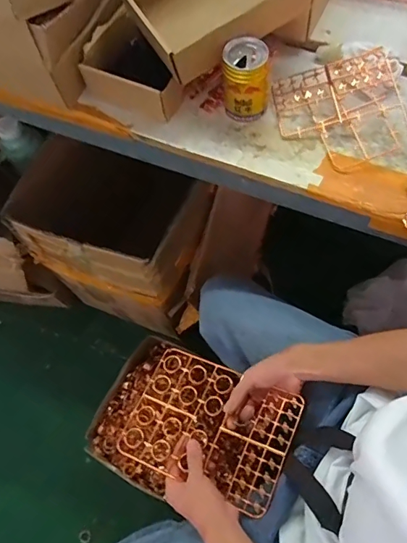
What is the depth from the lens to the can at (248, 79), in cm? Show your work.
Opposite edges: (246, 36), (245, 121)
Real span across the view: about 12.0 cm
Span in pixels = sqrt((246 - 245)^2 + (121 - 36)^2) = 85 px
Focal length: about 420 px
Depth = focal length * real span / span in pixels = 420 * 12.0 / 85 = 59.3 cm
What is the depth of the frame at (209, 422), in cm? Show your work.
Opposite edges: (132, 406), (284, 465)
Real span across the view: about 22.9 cm
Span in pixels = sqrt((284 - 132)^2 + (465 - 406)^2) = 163 px
Depth = focal length * real span / span in pixels = 420 * 22.9 / 163 = 59.0 cm
